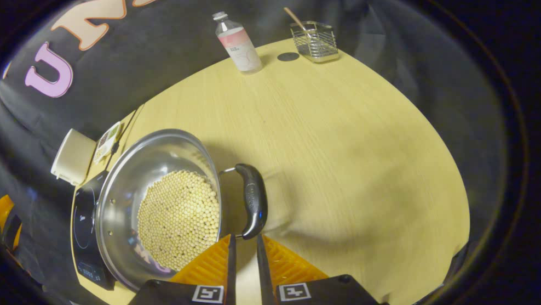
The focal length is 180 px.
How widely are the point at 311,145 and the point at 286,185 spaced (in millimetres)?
72

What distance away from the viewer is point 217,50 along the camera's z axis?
0.423m

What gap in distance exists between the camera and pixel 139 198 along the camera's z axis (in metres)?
0.247

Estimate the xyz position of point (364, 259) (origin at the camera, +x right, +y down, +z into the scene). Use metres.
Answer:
(0.112, 0.128, 0.139)

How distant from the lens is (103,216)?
7.07 inches

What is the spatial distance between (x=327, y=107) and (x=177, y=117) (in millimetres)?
323

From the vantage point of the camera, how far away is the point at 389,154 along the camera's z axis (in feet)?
0.644

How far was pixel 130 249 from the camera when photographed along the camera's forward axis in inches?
7.17

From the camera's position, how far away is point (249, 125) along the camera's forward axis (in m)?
0.284

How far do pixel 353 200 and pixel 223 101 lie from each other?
30.7 cm

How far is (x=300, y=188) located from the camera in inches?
8.14

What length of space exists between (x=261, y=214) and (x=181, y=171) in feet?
0.592

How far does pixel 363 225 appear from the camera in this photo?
16.2cm

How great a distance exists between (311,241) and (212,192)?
15.1 cm

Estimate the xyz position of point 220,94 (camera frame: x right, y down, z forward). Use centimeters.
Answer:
(-10.6, -14.9, 36.0)

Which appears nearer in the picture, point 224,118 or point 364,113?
point 364,113

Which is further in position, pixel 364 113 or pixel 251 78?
pixel 251 78

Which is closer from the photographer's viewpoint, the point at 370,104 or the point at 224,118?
the point at 370,104

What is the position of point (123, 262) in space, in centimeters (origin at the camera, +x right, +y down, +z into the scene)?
(-22.5, 19.7, 14.8)

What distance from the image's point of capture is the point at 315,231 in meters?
0.174

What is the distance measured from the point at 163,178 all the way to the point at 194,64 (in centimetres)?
40.5

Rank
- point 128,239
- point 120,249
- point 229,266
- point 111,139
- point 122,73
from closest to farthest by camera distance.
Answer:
point 229,266 → point 120,249 → point 128,239 → point 122,73 → point 111,139

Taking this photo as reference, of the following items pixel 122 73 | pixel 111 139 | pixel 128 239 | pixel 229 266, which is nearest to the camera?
pixel 229 266
